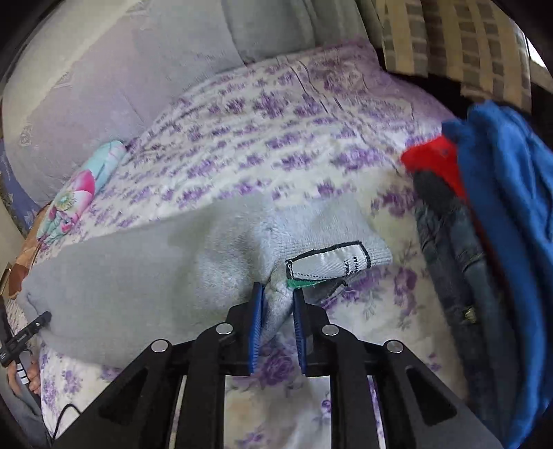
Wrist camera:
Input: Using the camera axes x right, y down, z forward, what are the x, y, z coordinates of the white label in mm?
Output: [34, 13, 105]
